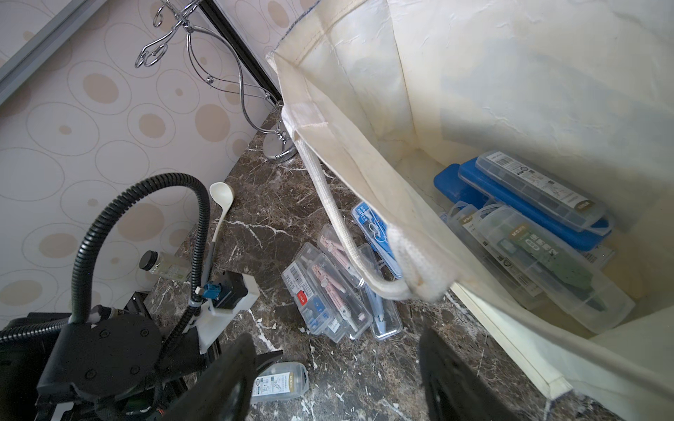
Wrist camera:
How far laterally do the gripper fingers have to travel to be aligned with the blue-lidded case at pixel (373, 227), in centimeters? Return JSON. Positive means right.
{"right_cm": 6.4}
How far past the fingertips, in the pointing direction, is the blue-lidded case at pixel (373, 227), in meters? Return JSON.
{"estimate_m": 0.303}
